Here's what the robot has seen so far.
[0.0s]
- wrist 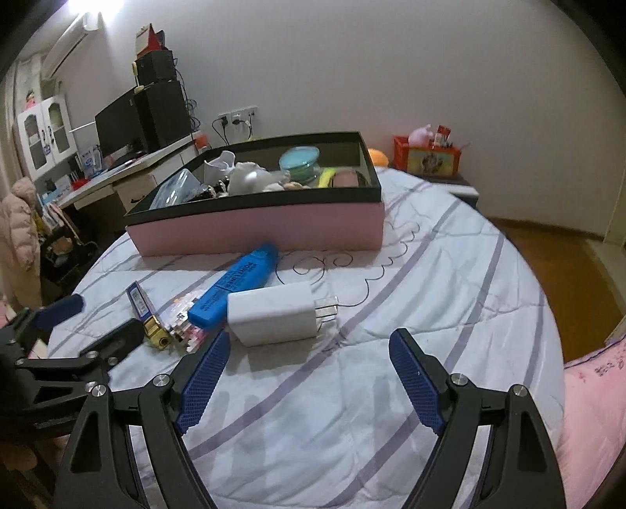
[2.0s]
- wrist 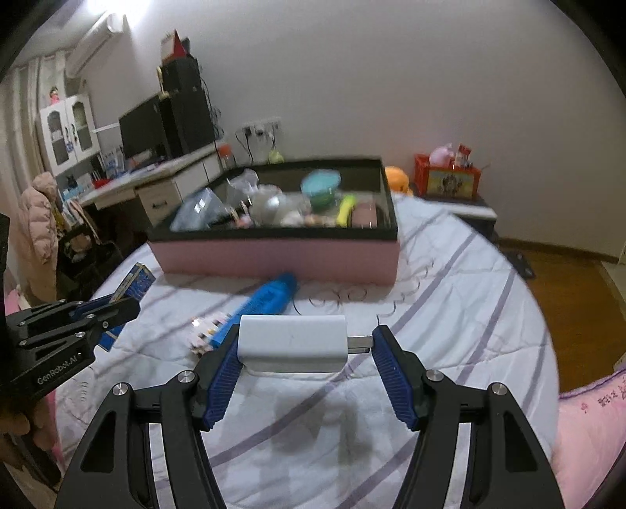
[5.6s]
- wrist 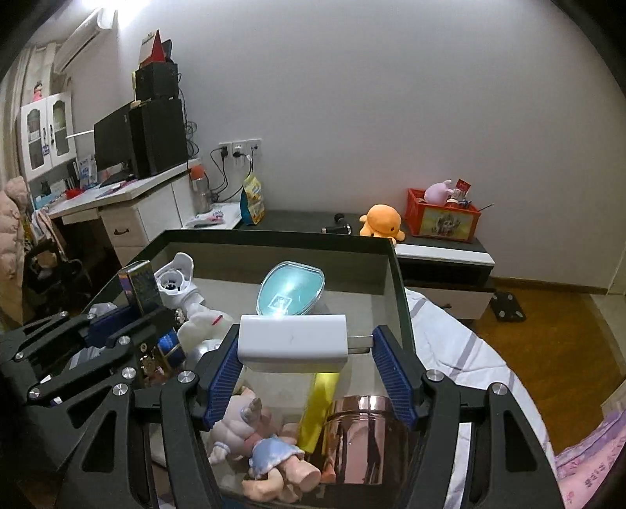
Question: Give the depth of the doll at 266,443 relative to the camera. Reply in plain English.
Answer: In this image, the depth of the doll at 266,443 is roughly 3.9 inches.

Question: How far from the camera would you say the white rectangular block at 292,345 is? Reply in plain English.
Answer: The scene depth at the white rectangular block at 292,345 is 3.8 inches.

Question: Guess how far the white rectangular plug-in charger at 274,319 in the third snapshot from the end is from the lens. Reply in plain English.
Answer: The depth of the white rectangular plug-in charger at 274,319 in the third snapshot from the end is 5.0 inches.

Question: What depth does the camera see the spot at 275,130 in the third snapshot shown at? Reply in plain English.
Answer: The estimated depth of the spot at 275,130 in the third snapshot shown from the camera is 39.6 inches.

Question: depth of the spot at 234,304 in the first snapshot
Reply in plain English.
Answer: Along the camera's viewing axis, the spot at 234,304 in the first snapshot is 5.1 inches out.

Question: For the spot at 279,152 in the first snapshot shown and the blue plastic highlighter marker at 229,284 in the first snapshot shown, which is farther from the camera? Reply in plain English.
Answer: Between the blue plastic highlighter marker at 229,284 in the first snapshot shown and the spot at 279,152 in the first snapshot shown, the one that lies farther from the camera is the spot at 279,152 in the first snapshot shown.

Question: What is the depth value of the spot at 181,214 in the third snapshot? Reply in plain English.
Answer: The distance from the camera to the spot at 181,214 in the third snapshot is 41.1 inches.

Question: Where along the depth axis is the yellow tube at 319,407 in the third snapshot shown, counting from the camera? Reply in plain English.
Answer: From the lens, the yellow tube at 319,407 in the third snapshot shown is about 5.0 inches away.

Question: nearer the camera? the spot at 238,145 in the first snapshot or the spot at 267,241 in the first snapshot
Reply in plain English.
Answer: Between the spot at 238,145 in the first snapshot and the spot at 267,241 in the first snapshot, the lens is nearest to the spot at 267,241 in the first snapshot.

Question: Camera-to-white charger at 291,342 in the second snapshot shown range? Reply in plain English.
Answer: The camera's distance to the white charger at 291,342 in the second snapshot shown comes out to 3.9 inches.

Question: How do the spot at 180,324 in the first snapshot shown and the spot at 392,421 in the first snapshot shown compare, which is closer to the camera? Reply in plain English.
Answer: In the comparison between the spot at 180,324 in the first snapshot shown and the spot at 392,421 in the first snapshot shown, the closer to the camera is the spot at 392,421 in the first snapshot shown.

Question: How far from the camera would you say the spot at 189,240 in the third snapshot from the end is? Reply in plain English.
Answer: The photo places the spot at 189,240 in the third snapshot from the end at a depth of 8.7 inches.

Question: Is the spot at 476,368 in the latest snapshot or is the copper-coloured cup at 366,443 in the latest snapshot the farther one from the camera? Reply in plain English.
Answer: Of the spot at 476,368 in the latest snapshot and the copper-coloured cup at 366,443 in the latest snapshot, the one farther from the camera is the spot at 476,368 in the latest snapshot.

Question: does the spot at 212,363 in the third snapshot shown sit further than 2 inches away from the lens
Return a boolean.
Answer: True

